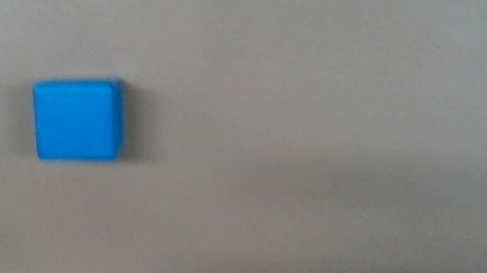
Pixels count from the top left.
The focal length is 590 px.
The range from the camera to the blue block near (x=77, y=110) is 36.9 centimeters.
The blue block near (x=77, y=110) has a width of 5.6 centimeters.
